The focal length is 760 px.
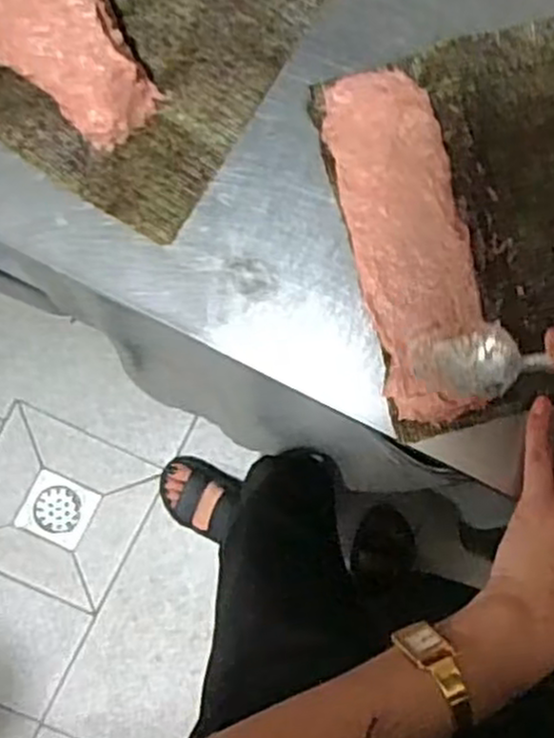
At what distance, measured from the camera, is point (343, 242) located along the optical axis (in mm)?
429

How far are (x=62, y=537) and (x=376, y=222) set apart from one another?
98.9cm

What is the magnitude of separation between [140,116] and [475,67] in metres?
0.18

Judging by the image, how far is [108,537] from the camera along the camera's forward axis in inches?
49.09

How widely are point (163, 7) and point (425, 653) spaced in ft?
1.17

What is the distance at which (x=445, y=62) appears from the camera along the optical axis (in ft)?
1.40

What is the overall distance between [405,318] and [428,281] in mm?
24

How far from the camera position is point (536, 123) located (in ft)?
1.41

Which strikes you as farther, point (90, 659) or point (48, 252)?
point (90, 659)

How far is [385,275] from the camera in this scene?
0.41 m

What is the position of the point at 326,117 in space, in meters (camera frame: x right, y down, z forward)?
(0.030, -0.132, 0.431)

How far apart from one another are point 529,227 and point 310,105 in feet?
0.45

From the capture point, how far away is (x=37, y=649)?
1239mm

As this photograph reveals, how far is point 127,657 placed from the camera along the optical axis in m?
1.23

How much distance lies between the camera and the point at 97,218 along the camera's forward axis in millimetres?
430

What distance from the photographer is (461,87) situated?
1.398 feet

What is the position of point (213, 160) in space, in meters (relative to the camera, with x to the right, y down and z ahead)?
(-0.029, -0.108, 0.435)

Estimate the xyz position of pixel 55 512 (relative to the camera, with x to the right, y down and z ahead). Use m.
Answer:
(-0.340, 0.234, 1.262)

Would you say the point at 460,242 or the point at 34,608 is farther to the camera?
the point at 34,608

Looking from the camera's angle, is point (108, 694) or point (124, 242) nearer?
point (124, 242)

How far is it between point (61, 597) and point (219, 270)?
0.97 meters
